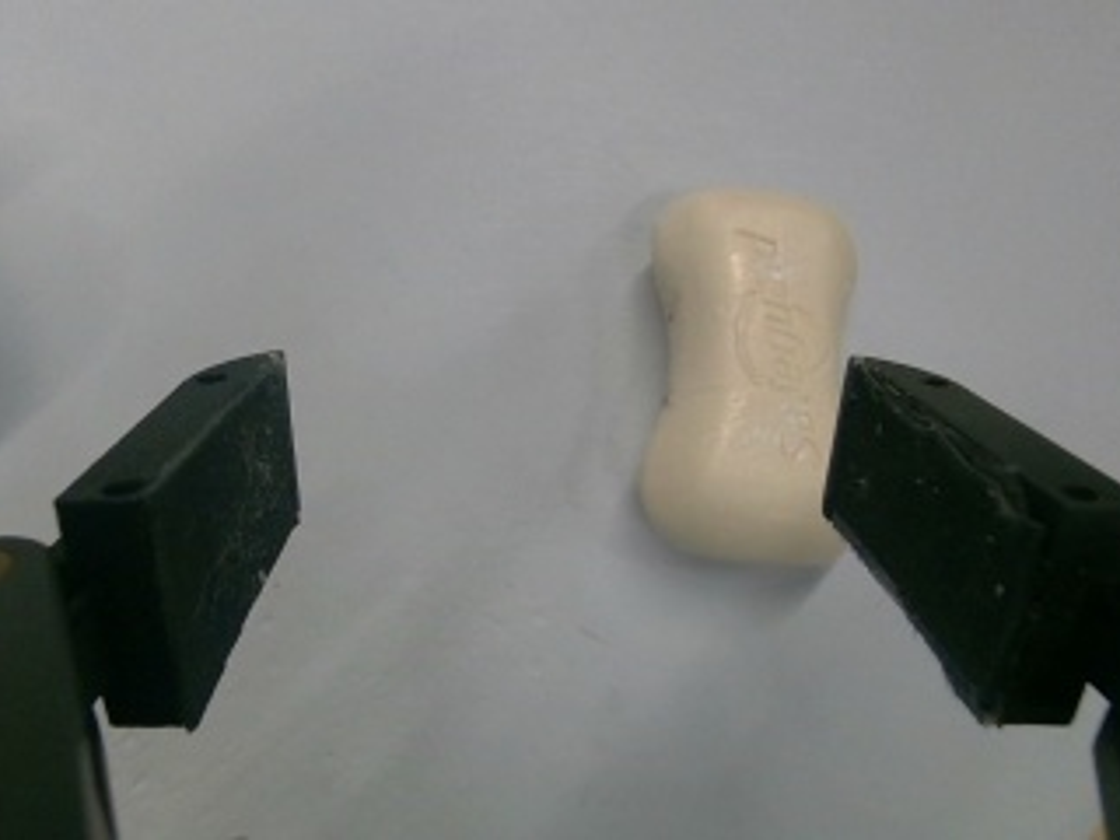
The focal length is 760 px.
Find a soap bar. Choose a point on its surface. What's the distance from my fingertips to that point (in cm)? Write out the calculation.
Where the fingertips would meet: pixel (548, 387), depth ~ 10.8 cm
Soap bar: pixel (754, 250), depth ~ 17.6 cm
Ahead = object depth - fingertip depth = 17.6 - 10.8 = 6.8 cm
Right of the fingertips ~ 5.1 cm
Down from the fingertips ~ -3.5 cm
Total distance = sqrt(ahead**2 + right**2 + down**2) = sqrt(6.8**2 + 5.1**2 + (-3.5)**2) = 9.2 cm
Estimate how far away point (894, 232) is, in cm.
21.7
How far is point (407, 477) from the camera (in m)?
0.19
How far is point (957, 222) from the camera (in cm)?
22.0
